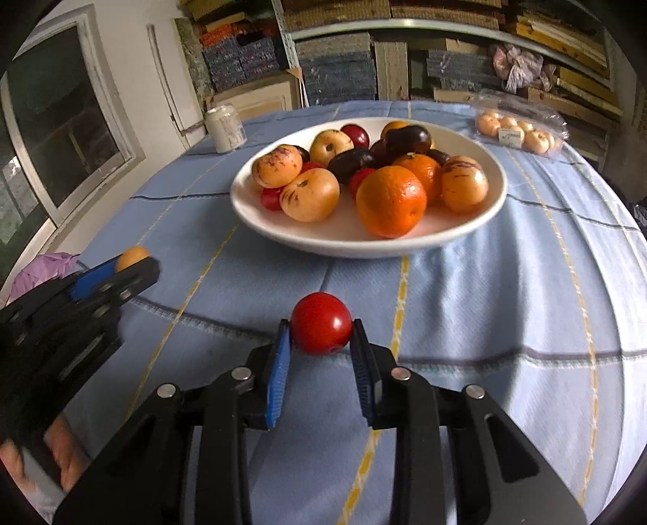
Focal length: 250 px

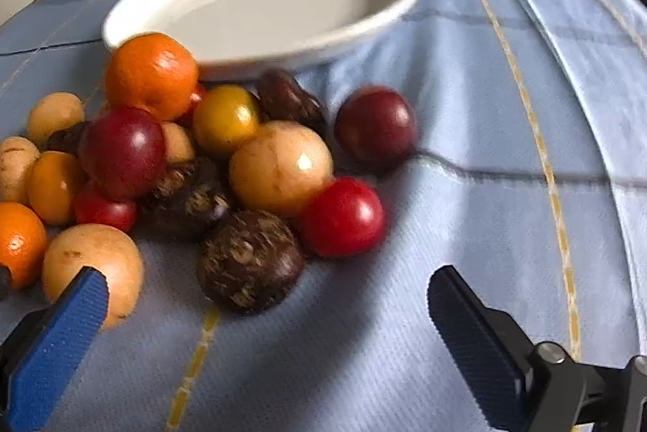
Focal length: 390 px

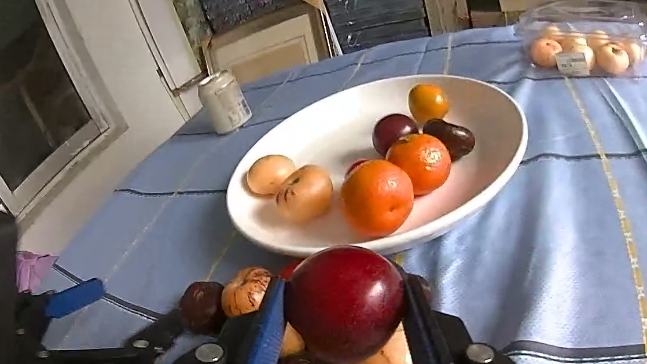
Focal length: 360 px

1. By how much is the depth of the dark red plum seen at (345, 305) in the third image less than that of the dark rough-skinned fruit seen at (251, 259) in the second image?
4.0 cm
